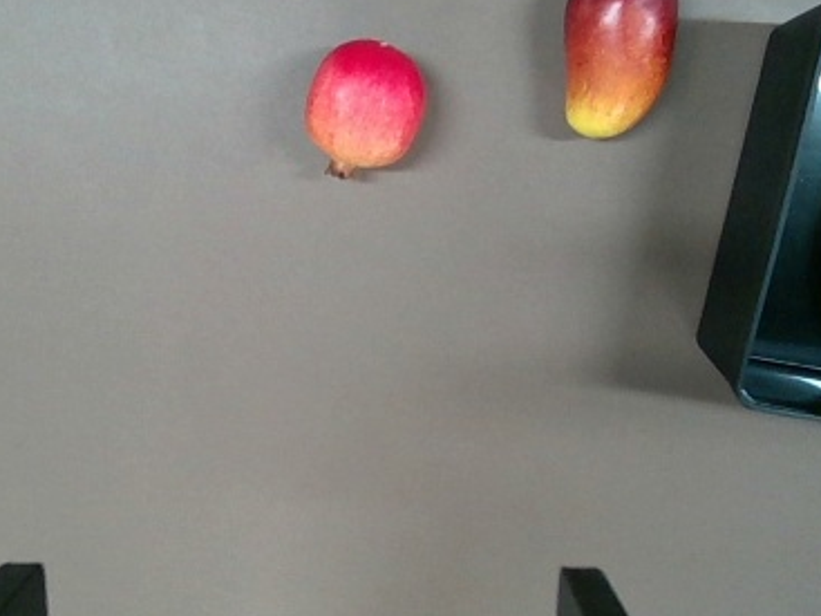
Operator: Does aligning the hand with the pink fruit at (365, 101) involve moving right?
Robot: yes
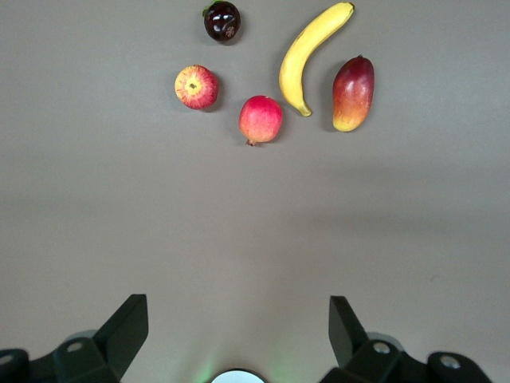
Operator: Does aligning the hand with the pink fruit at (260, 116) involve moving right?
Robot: yes
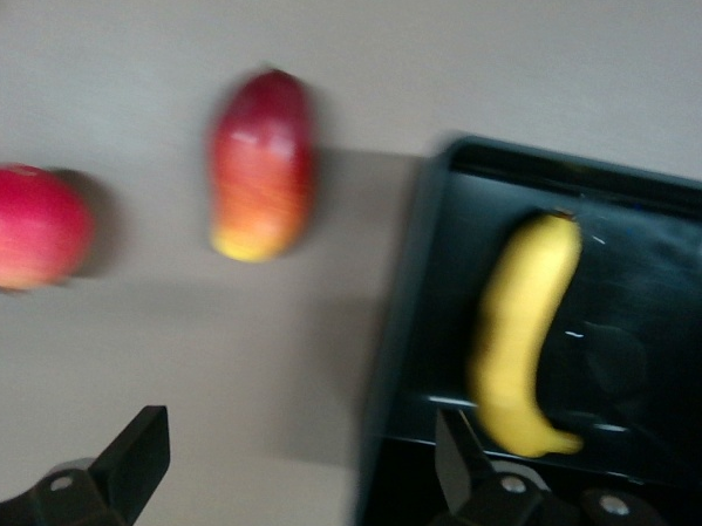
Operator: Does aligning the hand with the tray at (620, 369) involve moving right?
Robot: yes
